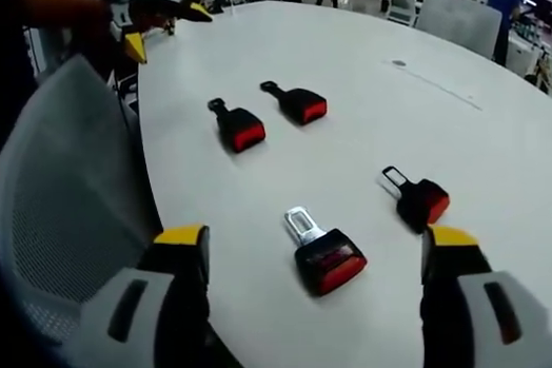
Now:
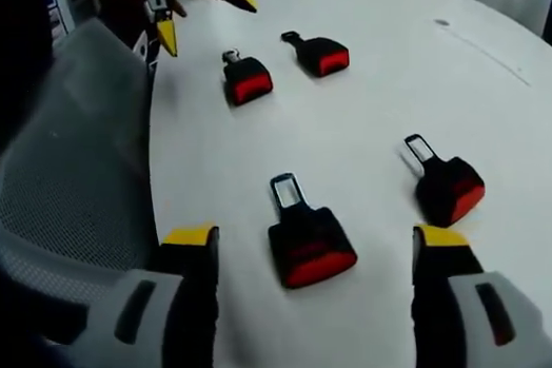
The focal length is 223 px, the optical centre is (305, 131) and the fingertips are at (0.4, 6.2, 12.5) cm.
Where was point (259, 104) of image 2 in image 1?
[256, 152]
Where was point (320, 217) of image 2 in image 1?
[333, 236]
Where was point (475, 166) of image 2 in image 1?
[439, 183]
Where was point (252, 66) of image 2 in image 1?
[244, 117]
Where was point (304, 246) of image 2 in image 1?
[327, 258]
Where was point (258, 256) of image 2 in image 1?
[287, 276]
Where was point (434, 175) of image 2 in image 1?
[409, 195]
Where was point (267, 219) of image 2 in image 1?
[287, 247]
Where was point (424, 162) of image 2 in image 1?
[399, 187]
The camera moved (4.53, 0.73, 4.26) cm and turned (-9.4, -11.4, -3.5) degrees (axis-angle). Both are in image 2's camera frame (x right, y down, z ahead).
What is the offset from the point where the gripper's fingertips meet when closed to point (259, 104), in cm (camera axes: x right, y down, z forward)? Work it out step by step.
In image 1: (256, 152)
Lens distortion: small
Without the rotation = (256, 152) rotated by (9.4, 11.4, 3.5) degrees = (301, 114)
Parallax in x = 301 - 259 = 42 px
Pixels from centre = 301 - 305 = -4 px
Depth = (focal length × move right - pixels from centre × move ahead) / parallax = (223 × 4.53 - (-4) × 4.26) / 42 = (1010.19 - (-17.04)) / 42 = 1027.23 / 42 = 24.5 cm
Right of the camera ≈ -5.2 cm
Down from the camera ≈ -2.9 cm
From the fingertips = (right, down, depth) - fingertips = (-5.2, -2.9, 24.5) - (0.4, 6.2, 12.5) = (-5.6, -9.1, 12.0) cm
Would closing now pinch that exact spot? no
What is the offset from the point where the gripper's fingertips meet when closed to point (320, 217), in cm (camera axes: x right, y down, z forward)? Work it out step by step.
In image 1: (333, 236)
Lens distortion: small
Without the rotation = (333, 236) rotated by (9.4, 11.4, 3.5) degrees = (371, 200)
Parallax in x = 371 - 320 = 51 px
Pixels from centre = 371 - 305 = 66 px
Depth = (focal length × move right - pixels from centre × move ahead) / parallax = (223 × 4.53 - 66 × 4.26) / 51 = (1010.19 - 281.16) / 51 = 729.03 / 51 = 14.3 cm
Right of the camera ≈ 1.0 cm
Down from the camera ≈ 5.9 cm
From the fingertips = (right, down, depth) - fingertips = (1.0, 5.9, 14.3) - (0.4, 6.2, 12.5) = (0.6, -0.3, 1.8) cm
Would closing now pinch that exact spot? no
